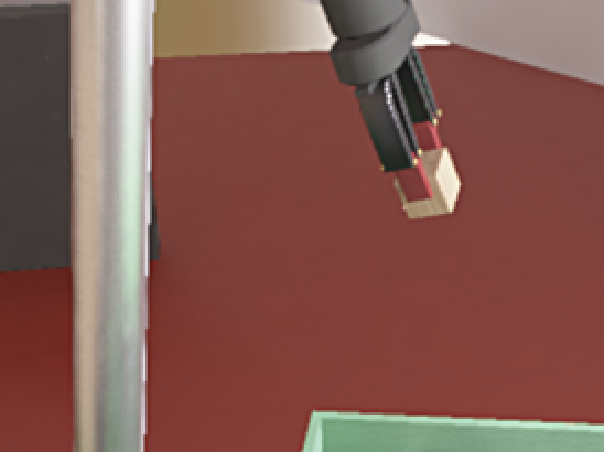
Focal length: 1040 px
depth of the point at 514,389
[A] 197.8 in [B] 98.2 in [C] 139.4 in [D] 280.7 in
B
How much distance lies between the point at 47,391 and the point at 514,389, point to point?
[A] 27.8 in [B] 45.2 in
B
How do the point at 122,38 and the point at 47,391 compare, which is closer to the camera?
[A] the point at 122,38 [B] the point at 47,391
A
